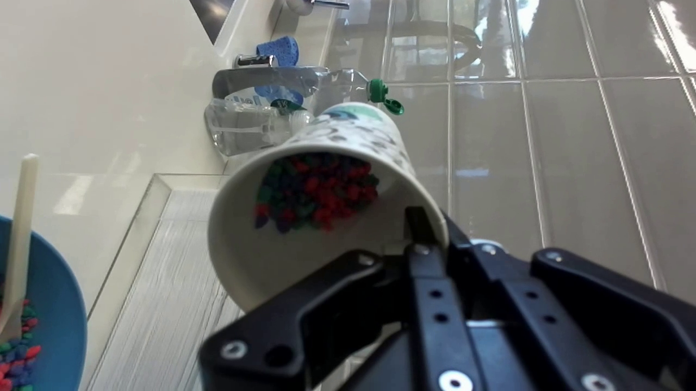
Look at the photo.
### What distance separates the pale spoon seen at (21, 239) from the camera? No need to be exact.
21cm

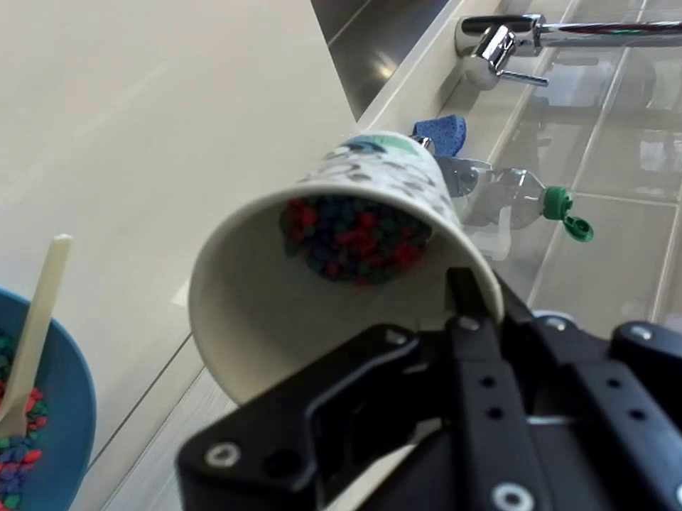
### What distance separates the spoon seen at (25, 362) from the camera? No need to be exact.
25cm

